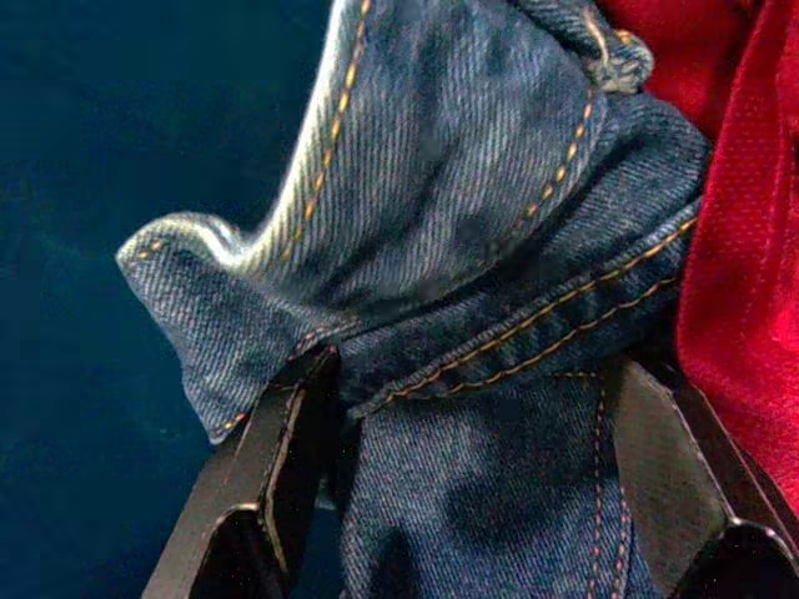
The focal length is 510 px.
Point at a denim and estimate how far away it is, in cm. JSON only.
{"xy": [478, 225], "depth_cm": 8.0}
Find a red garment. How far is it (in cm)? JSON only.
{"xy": [739, 300], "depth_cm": 8.9}
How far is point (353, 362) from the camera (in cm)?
9.8
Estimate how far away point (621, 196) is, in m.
0.085
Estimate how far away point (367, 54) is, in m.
0.064
